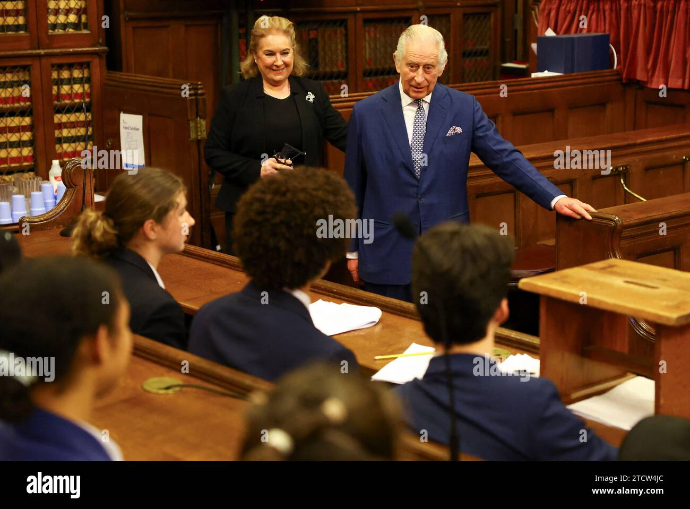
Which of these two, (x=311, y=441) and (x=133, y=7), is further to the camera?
(x=133, y=7)

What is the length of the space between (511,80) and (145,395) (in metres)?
4.51

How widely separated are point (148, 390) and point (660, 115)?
5.24 m

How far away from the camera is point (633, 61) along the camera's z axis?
21.3 feet

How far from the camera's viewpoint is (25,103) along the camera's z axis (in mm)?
5547

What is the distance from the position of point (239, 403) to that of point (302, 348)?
0.18m

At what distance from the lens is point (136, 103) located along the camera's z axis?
18.3ft

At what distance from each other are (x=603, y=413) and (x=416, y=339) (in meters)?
0.58

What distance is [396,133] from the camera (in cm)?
354

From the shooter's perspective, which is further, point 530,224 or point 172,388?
point 530,224

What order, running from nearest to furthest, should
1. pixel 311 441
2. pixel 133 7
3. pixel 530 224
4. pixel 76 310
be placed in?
pixel 311 441 < pixel 76 310 < pixel 530 224 < pixel 133 7

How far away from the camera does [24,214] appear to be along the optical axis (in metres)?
4.57

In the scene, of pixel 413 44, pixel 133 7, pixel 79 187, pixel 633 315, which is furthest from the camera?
pixel 133 7

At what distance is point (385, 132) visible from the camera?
355 centimetres

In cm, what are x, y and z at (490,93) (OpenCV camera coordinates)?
(92, -102, 596)

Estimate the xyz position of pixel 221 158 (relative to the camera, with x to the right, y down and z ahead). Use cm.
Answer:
(-51, -40, 387)

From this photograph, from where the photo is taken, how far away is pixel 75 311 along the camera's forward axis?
125cm

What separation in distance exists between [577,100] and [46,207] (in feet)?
11.8

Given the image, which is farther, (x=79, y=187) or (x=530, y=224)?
(x=530, y=224)

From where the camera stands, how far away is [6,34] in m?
5.36

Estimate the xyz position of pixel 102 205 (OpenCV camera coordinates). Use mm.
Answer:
(-1300, -264, 5031)

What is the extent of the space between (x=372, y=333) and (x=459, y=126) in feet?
3.81

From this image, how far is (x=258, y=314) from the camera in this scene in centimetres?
201
